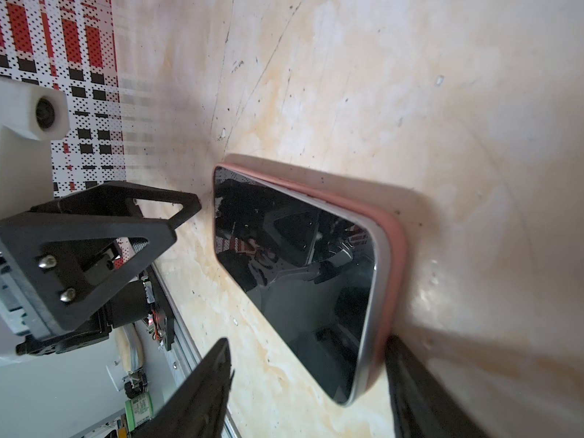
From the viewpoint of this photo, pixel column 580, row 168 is 5cm away.
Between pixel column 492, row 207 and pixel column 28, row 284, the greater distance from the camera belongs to pixel column 28, row 284.
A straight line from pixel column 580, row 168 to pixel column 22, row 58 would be 75cm long.
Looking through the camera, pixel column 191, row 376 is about 8cm away.
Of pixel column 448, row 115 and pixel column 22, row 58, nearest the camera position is pixel column 448, row 115.
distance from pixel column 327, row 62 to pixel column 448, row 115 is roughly 6cm
